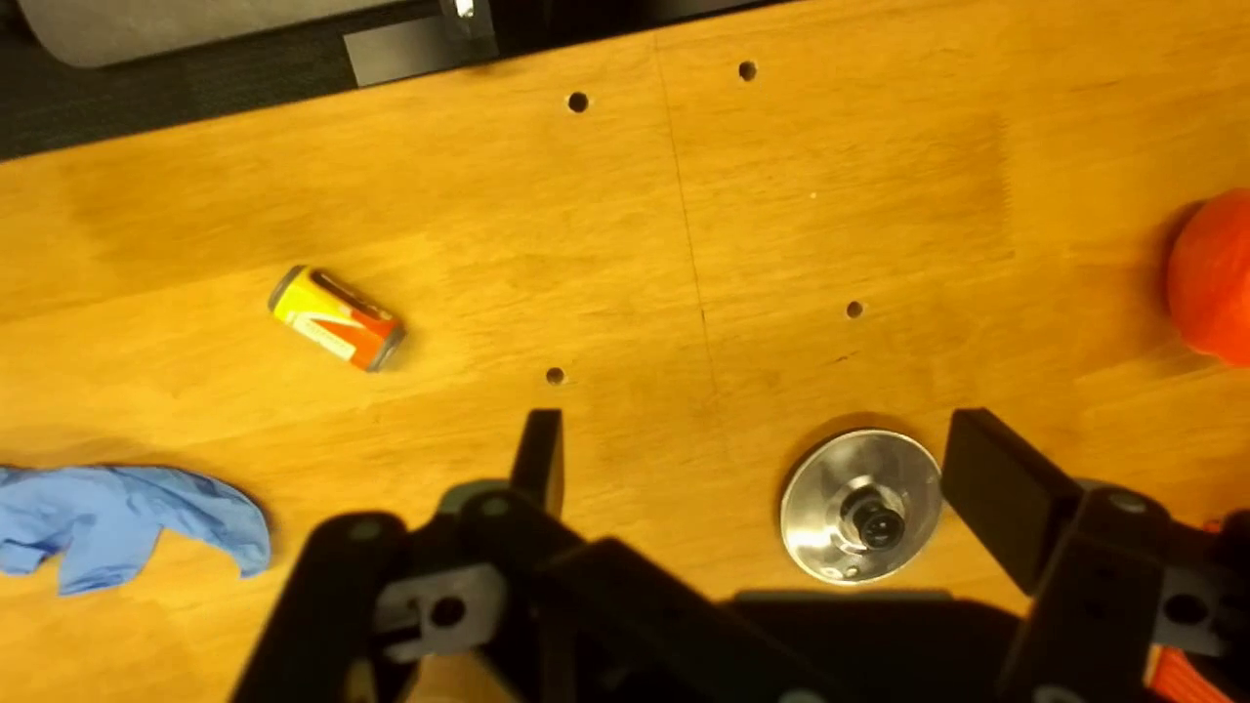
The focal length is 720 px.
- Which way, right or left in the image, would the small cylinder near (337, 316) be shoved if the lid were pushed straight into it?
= left
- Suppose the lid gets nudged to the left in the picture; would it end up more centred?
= yes
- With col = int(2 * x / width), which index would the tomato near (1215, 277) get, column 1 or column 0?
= column 1
